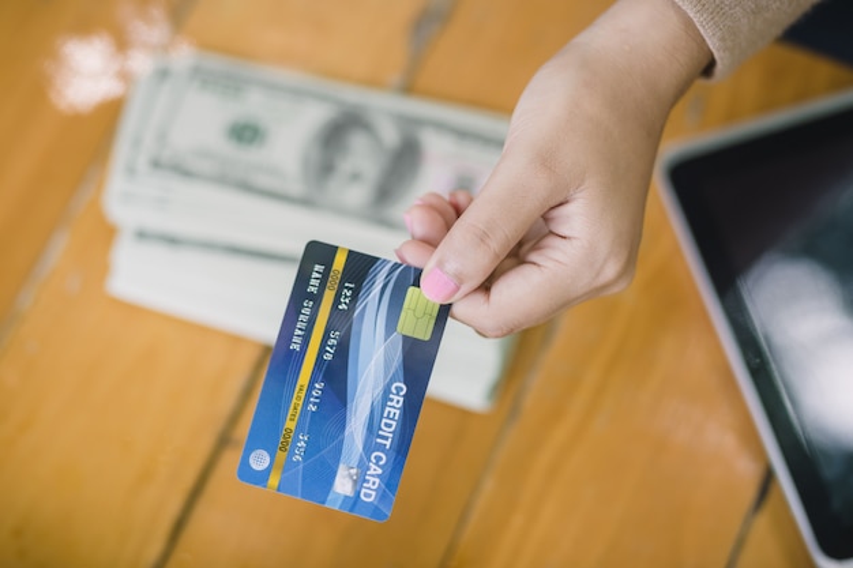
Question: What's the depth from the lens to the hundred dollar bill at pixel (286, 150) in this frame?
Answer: 47.3 centimeters.

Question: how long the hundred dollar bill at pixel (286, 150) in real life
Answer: 16.6 centimeters.

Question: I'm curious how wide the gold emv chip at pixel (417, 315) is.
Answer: 1.2 centimeters.

